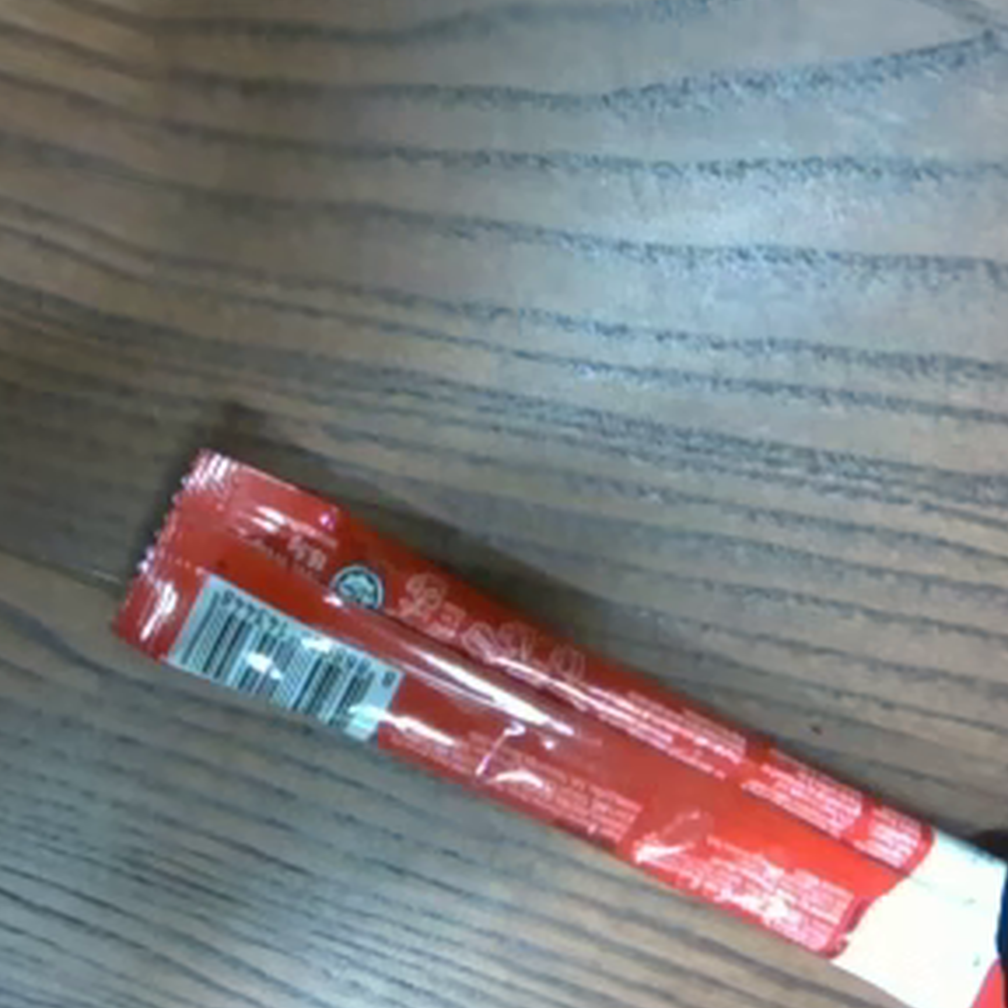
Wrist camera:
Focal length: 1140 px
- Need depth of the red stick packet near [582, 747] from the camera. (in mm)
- 172 mm
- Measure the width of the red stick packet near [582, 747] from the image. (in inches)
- 1 in
